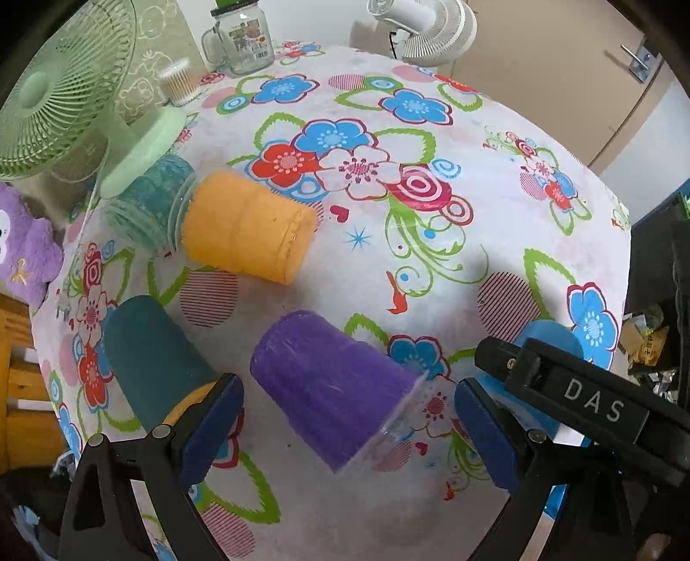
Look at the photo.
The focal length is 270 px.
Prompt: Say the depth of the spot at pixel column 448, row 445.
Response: From where the picture was taken, the spot at pixel column 448, row 445 is about 15 centimetres away.

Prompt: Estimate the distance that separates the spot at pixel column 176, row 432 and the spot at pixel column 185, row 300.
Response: The estimated distance from the spot at pixel column 185, row 300 to the spot at pixel column 176, row 432 is 15 centimetres.

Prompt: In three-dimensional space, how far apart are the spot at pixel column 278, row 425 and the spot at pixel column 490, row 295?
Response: In the real scene, the spot at pixel column 278, row 425 and the spot at pixel column 490, row 295 are separated by 18 centimetres, point to point.

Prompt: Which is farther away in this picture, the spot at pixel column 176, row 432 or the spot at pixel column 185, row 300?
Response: Of the spot at pixel column 176, row 432 and the spot at pixel column 185, row 300, the more distant from the viewpoint is the spot at pixel column 185, row 300.

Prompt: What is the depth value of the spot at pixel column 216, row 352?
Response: The camera is separated from the spot at pixel column 216, row 352 by 18 centimetres.

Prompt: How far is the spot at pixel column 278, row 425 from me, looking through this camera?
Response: In this image, the depth of the spot at pixel column 278, row 425 is roughly 16 centimetres.

